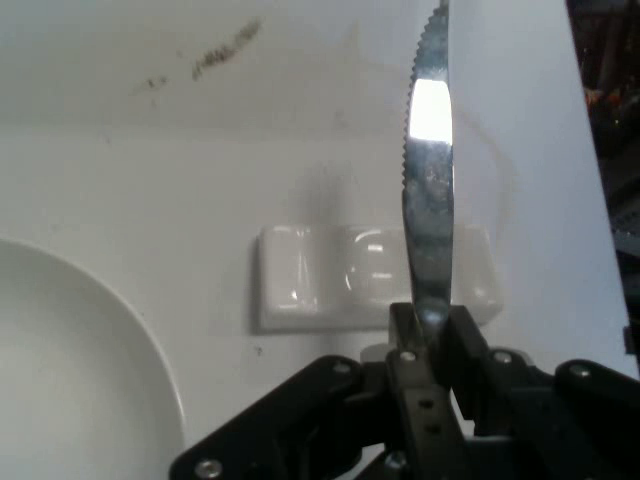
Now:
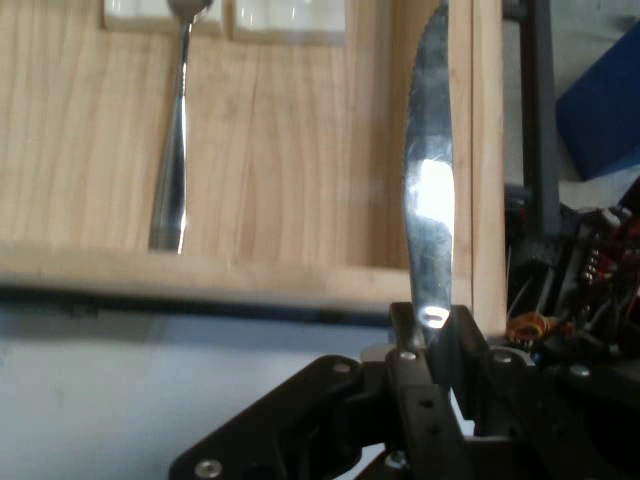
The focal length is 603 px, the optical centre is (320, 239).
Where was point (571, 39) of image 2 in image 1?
out of view
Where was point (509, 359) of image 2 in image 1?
on the gripper
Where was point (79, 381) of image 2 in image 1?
out of view
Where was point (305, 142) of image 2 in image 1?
out of view
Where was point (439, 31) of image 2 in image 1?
moved
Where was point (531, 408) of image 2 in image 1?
on the gripper
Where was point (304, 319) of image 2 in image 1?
out of view
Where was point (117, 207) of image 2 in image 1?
out of view
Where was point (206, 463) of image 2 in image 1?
on the gripper
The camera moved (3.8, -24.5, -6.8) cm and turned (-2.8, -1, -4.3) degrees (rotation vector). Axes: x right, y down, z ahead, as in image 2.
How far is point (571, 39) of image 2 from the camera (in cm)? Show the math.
In image 1: out of view, so can't triangulate
Depth: about 120.7 cm
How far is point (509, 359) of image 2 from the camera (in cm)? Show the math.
In image 1: it moves with the camera, so can't triangulate
Depth: about 13.9 cm
